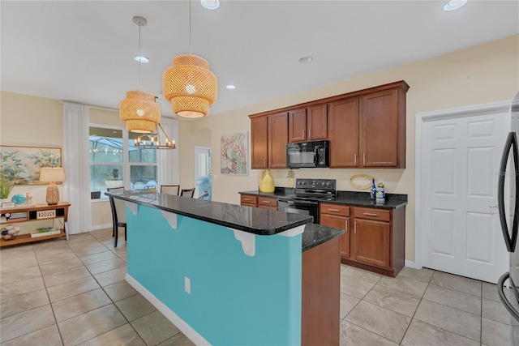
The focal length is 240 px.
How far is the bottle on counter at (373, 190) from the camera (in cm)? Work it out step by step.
Edges: (373, 178), (372, 200)
Real span: about 32.0 cm
Span in the image = sqrt((373 - 372)^2 + (200 - 178)^2) = 22 px
Distance from the camera = focal length * real span / span in the image = 240 * 32.0 / 22 = 349.1 cm
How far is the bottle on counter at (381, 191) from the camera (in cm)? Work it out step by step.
Edges: (380, 181), (380, 203)
Real span: about 30.9 cm
Span in the image = 203 - 181 = 22 px
Distance from the camera = focal length * real span / span in the image = 240 * 30.9 / 22 = 337.1 cm
